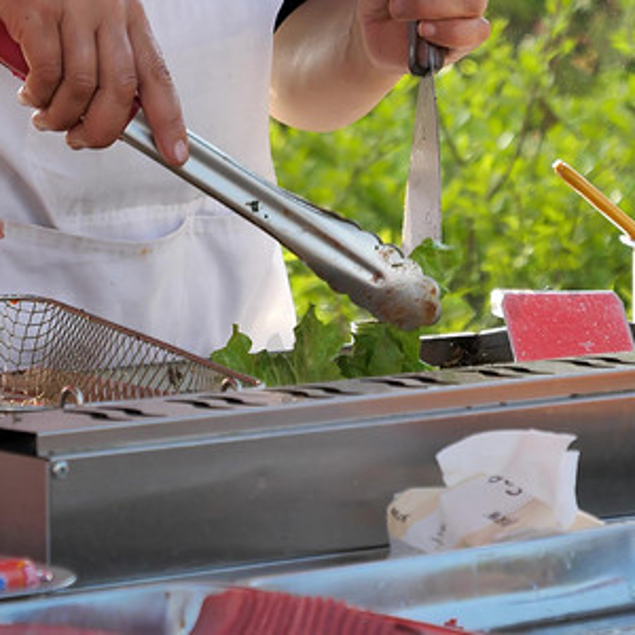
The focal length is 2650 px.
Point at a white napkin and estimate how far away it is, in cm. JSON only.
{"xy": [492, 494], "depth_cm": 154.7}
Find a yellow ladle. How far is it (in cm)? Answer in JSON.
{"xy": [602, 202], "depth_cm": 259.3}
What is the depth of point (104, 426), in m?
1.53
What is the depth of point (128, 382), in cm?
187.1
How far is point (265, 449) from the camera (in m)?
1.58
